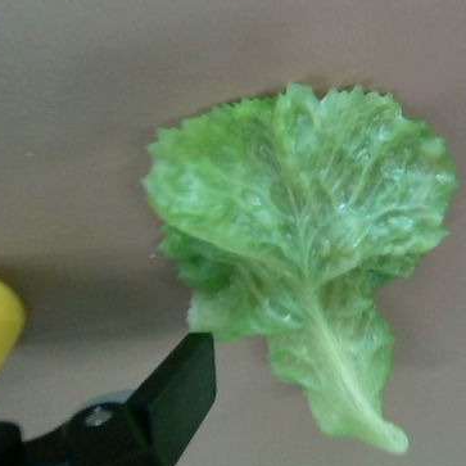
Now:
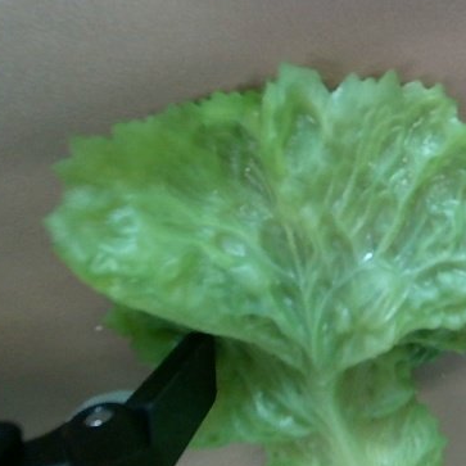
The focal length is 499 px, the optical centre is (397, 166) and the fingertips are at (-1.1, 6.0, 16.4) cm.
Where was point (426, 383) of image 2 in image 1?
[382, 299]
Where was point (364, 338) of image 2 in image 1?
[339, 259]
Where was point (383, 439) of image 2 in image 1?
[351, 334]
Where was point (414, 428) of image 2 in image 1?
[372, 328]
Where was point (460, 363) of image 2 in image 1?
[404, 285]
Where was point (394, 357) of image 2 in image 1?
[359, 279]
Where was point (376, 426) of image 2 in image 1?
[346, 324]
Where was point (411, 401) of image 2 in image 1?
[371, 307]
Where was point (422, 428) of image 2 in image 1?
[378, 328]
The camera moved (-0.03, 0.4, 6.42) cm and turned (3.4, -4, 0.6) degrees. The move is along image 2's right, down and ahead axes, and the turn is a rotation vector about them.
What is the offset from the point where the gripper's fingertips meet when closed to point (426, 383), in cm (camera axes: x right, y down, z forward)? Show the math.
In image 1: (382, 299)
Lens distortion: small
Corrected for the turn = (382, 299) rotated by (-3.4, 4, -0.6) degrees = (418, 331)
Shift in y = 331 - 383 = -52 px
Pixels from centre = 331 - 166 = 165 px
Depth = (focal length · move down - pixels from centre · move ahead) / shift = (499 · 0.4 - 165 · 6.42) / (-52) = (199.6 - 1059.3) / (-52) = -859.7 / (-52) = 16.5 cm
Right of the camera = (x - centre x) · depth / focal length = (426 - 397) · 16.5 / 499 = 1.0 cm
Down from the camera = (y - centre y) · depth / focal length = (383 - 166) · 16.5 / 499 = 7.2 cm
From the fingertips = (right, down, depth) - fingertips = (1.0, 7.2, 16.5) - (-1.1, 6.0, 16.4) = (2.1, 1.2, 0.1) cm
Between the fingers? maybe
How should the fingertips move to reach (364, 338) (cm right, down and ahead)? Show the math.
In image 1: (339, 259)
Lens distortion: small
Corrected for the turn = (339, 259) rotated by (-3.4, 4, -0.6) degrees = (375, 290)
Shift in y = 290 - 338 = -48 px
Pixels from centre = 290 - 166 = 124 px
Depth = (focal length · move down - pixels from centre · move ahead) / shift = (499 · 0.4 - 124 · 6.42) / (-48) = (199.6 - 796.08) / (-48) = -596.48 / (-48) = 12.4 cm
Right of the camera = (x - centre x) · depth / focal length = (364 - 397) · 12.4 / 499 = -0.8 cm
Down from the camera = (y - centre y) · depth / focal length = (338 - 166) · 12.4 / 499 = 4.3 cm
From the fingertips = (right, down, depth) - fingertips = (-0.8, 4.3, 12.4) - (-1.1, 6.0, 16.4) = (0.3, -1.7, -4.0) cm
Between the fingers? no
